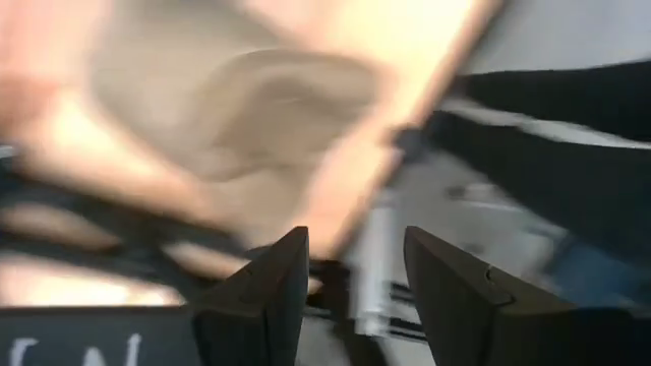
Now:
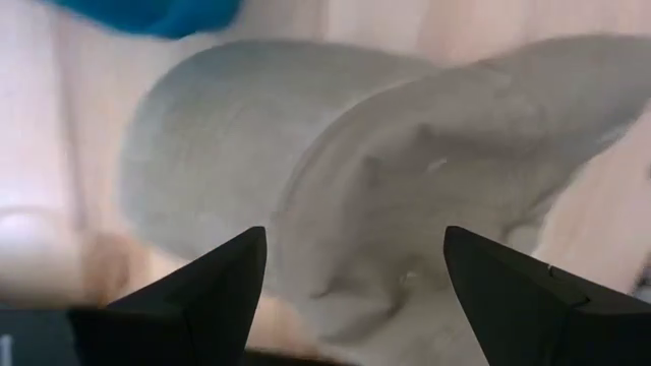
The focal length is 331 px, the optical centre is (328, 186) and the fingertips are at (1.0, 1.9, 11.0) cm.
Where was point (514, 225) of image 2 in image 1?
[315, 149]
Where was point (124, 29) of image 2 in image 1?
out of view
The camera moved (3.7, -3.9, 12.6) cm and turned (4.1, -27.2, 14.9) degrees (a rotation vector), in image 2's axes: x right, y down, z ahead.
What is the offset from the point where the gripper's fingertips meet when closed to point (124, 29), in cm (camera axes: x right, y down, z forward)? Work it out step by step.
Same point in image 1: out of view, so can't triangulate
Estimated depth ≈ 10.9 cm
Right of the camera = (x - centre x) × depth / focal length = (124 - 328) × 10.9 / 331 = -6.7 cm
Down from the camera = (y - centre y) × depth / focal length = (29 - 186) × 10.9 / 331 = -5.2 cm
From the fingertips = (right, down, depth) - fingertips = (-6.7, -5.2, 10.9) - (1.0, 1.9, 11.0) = (-7.7, -7.1, -0.1) cm
Between the fingers? no
